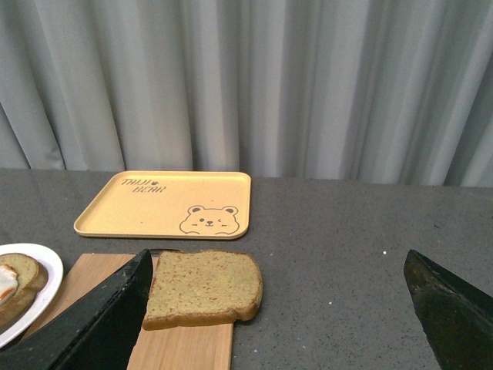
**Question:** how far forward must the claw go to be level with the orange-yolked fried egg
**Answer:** 0.186 m

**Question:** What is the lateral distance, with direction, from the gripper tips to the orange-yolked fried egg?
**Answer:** left 0.297 m

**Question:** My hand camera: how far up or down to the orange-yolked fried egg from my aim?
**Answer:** down 0.215 m

